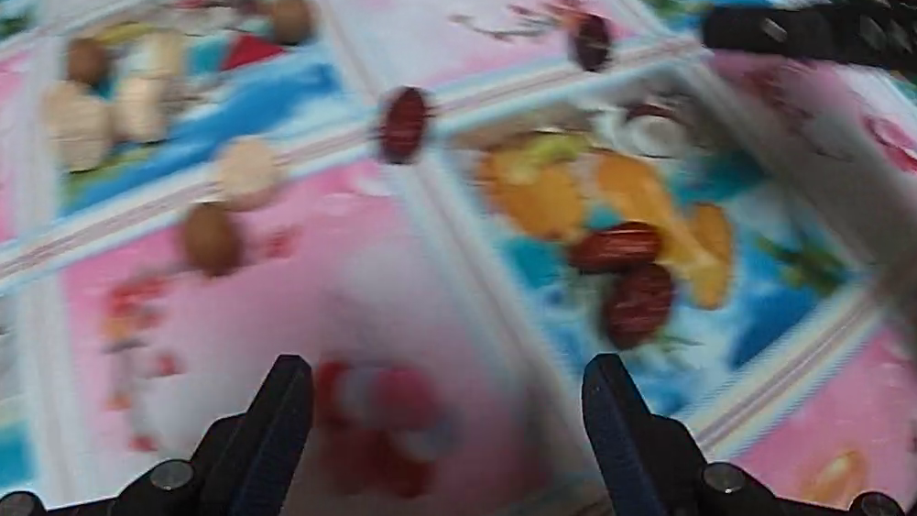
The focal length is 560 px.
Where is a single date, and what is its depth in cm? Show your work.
Position in the image: (406, 124)
Edge pixels: (391, 164), (415, 87)
Span in pixels = √((415 - 391)² + (164 - 87)²) = 81 px
Physical span ≈ 2.9 cm
Distance from the camera = focal length × physical span / span in pixels = 560 × 2.9 / 81 = 20.0 cm
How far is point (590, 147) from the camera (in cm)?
20.8
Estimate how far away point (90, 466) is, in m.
0.131
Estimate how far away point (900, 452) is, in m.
0.140
